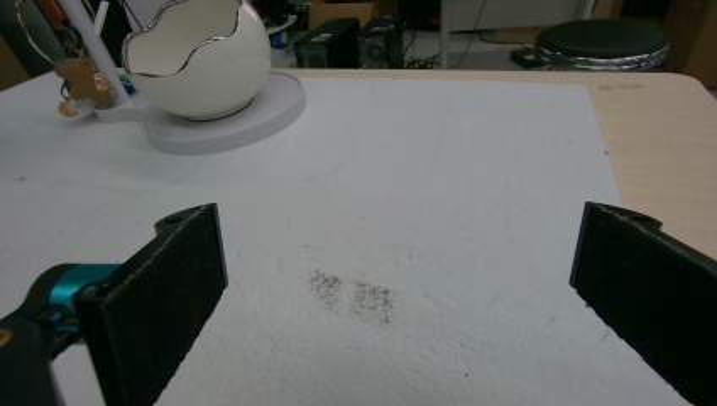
1. Quick check: how far is the point at <653, 171> from the point at <322, 315>, in cm? Number only.
26.8
2. Quick check: how far is the point at <44, 105> from the point at <682, 345>, in cm? Number only.
65.4
3. Quick check: how far is the point at <467, 337> from the point at <78, 148>, in cm? Number only.
41.4
